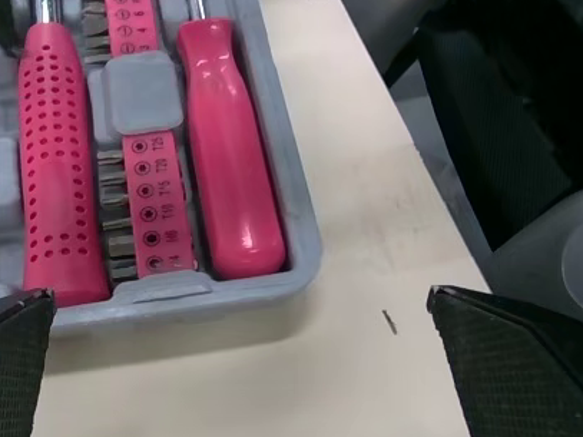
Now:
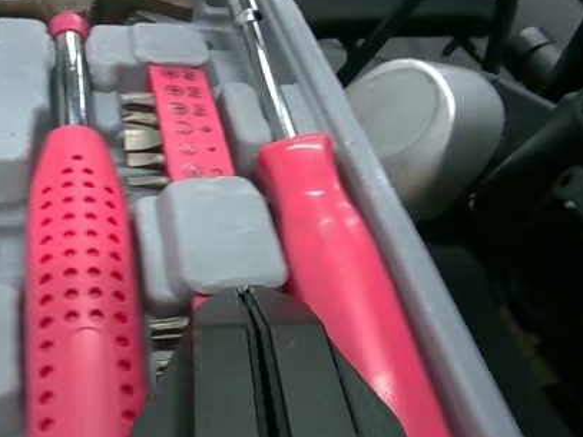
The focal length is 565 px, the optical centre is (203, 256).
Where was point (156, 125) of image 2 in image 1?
[105, 13]
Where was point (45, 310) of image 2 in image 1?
[30, 152]
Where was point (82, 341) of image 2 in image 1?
[50, 170]
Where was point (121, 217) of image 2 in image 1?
[77, 87]
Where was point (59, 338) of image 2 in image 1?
[38, 169]
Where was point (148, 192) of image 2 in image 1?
[97, 66]
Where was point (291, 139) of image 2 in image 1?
[198, 20]
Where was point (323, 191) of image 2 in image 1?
[214, 59]
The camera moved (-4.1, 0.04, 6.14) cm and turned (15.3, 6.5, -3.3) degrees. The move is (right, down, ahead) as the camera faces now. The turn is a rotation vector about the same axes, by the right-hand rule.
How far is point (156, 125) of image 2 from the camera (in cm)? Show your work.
Match in image 1: (105, 13)
Lens distortion: small
Corrected for the turn = (105, 13) rotated by (-15.3, -6.5, 3.3) degrees = (56, 167)
Disparity in x = 56 - 156 = -100 px
Pixels from centre = 56 - 203 = -147 px
Depth = (focal length * move right - pixels from centre * move ahead) / disparity = (565 * (-4.1) - (-147) * 6.14) / (-100) = (-2316.5 - (-902.58)) / (-100) = -1413.92 / (-100) = 14.1 cm
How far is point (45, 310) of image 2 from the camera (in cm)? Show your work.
Match in image 1: (30, 152)
Lens distortion: small
Corrected for the turn = (30, 152) rotated by (-15.3, -6.5, 3.3) degrees = (-38, 291)
Disparity in x = -38 - 45 = -83 px
Pixels from centre = -38 - 203 = -241 px
Depth = (focal length * move right - pixels from centre * move ahead) / disparity = (565 * (-4.1) - (-241) * 6.14) / (-83) = (-2316.5 - (-1479.74)) / (-83) = -836.76 / (-83) = 10.1 cm
